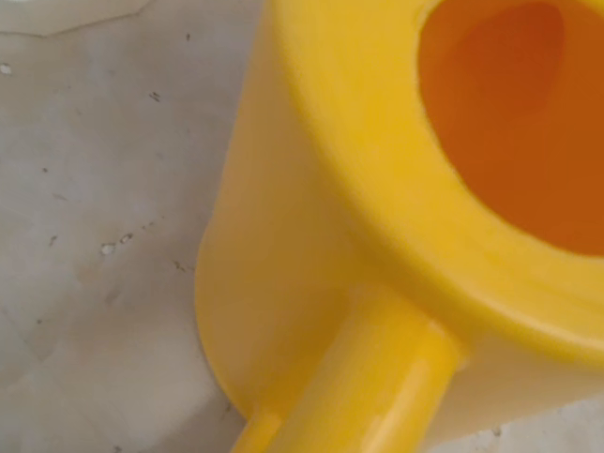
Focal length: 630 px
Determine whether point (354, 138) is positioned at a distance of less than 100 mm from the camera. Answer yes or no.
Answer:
yes
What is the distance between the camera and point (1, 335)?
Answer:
Depth: 160 mm.
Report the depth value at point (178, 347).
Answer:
Close to 170 mm.
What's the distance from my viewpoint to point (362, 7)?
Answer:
Looks like 80 mm.
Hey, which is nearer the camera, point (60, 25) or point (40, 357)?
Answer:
Point (40, 357) is closer to the camera.
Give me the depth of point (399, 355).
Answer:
Around 71 mm.
